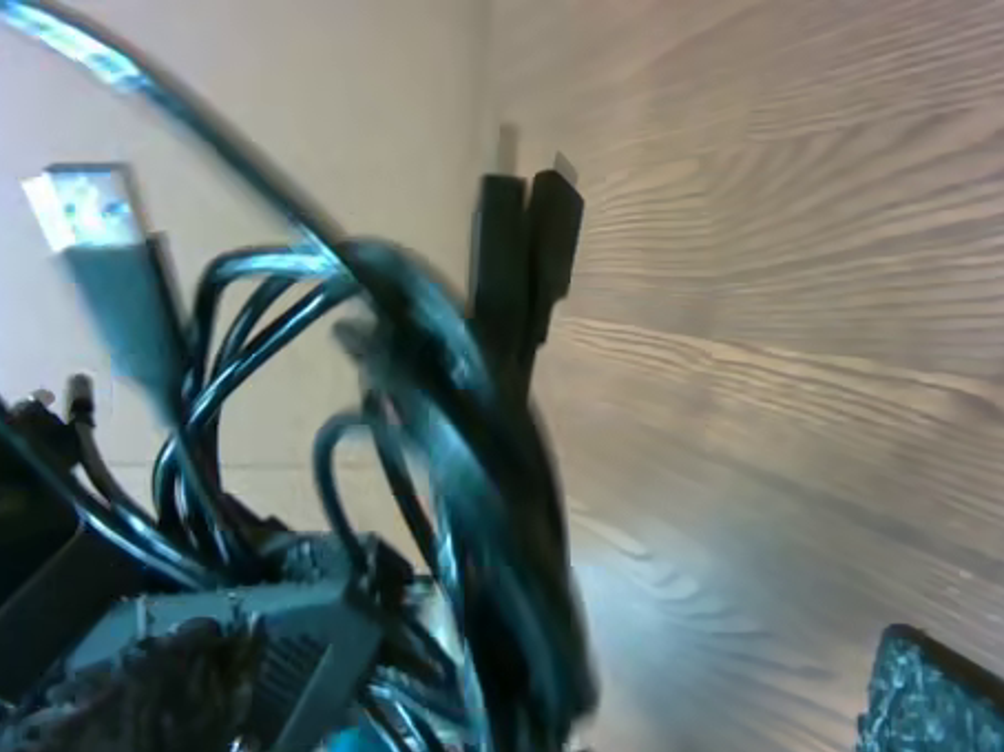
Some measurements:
Q1. open gripper how much for the silver flat plug at (96,213) in centimeters? Use a full sentence.
A1. The silver flat plug at (96,213) has a width of 1.5 cm.

Q2. What's the camera's distance to the silver flat plug at (96,213) in centimeters? Use a full sentence.
A2. Seen from the camera, the silver flat plug at (96,213) lies at a depth of 11.1 cm.

Q3. Actual length of the silver flat plug at (96,213), please. Report lengths in centimeters. Use a full sentence.
A3. End to end, the silver flat plug at (96,213) spans about 4.0 cm.

